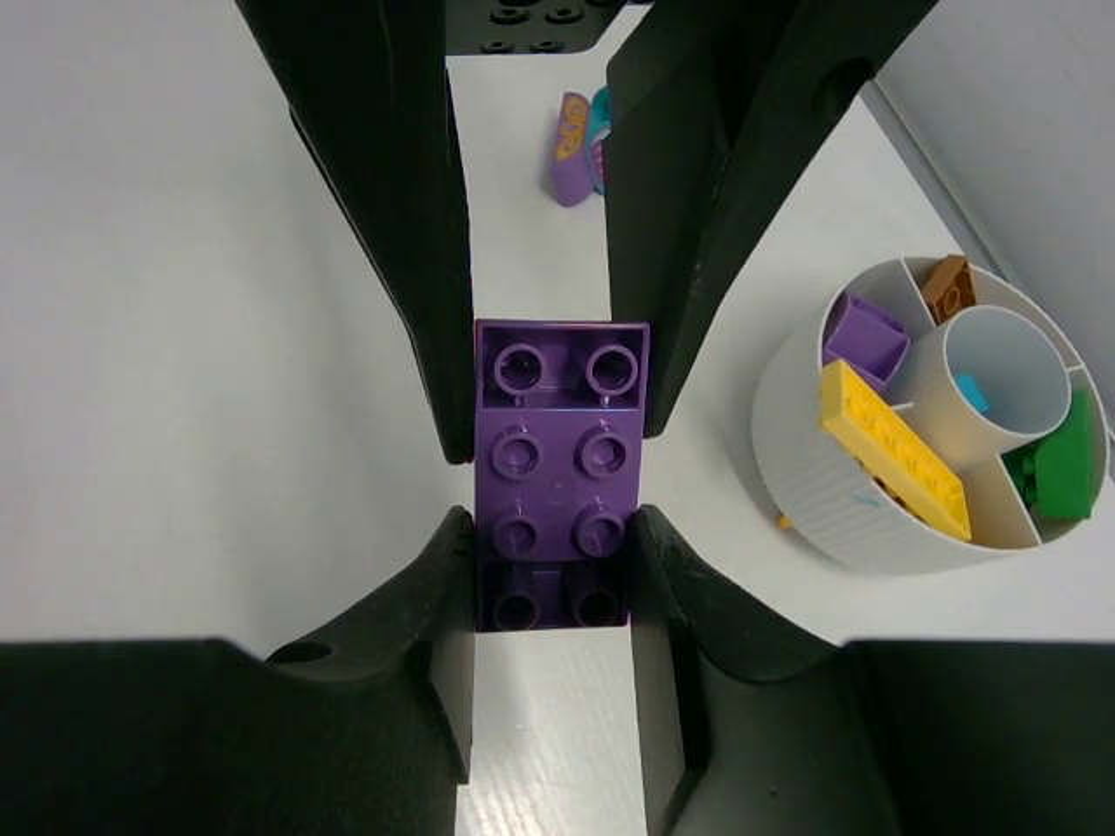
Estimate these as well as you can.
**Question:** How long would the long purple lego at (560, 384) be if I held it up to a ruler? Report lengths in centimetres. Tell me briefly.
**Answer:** Looks like 6.3 cm.

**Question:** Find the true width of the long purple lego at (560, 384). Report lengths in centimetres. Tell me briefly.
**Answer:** Approximately 3.2 cm.

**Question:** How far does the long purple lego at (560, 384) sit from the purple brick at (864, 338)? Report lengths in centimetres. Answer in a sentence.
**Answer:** I'd say 22.0 cm.

